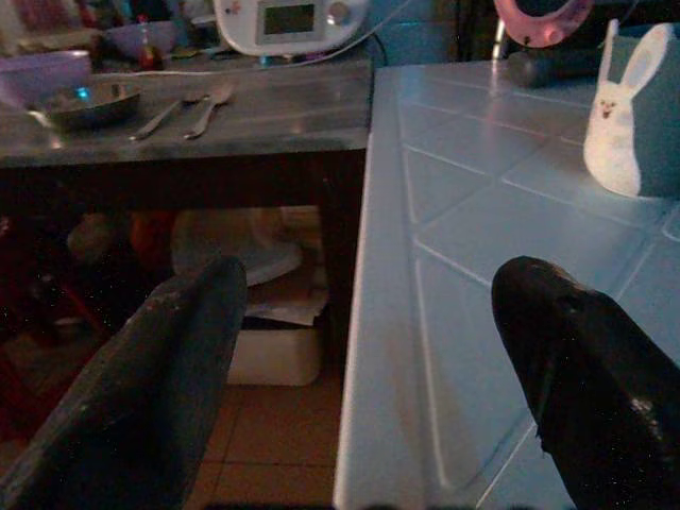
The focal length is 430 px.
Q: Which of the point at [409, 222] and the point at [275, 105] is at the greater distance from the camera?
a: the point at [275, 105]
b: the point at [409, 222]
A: a
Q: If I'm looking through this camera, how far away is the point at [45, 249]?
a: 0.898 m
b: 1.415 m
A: a
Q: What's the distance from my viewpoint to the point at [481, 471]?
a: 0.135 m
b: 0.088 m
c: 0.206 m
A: a
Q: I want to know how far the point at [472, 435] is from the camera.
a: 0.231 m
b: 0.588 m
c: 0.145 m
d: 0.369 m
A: c
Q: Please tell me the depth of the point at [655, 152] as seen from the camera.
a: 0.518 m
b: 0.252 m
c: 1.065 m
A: b
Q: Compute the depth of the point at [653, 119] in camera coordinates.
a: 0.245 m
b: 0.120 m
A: a
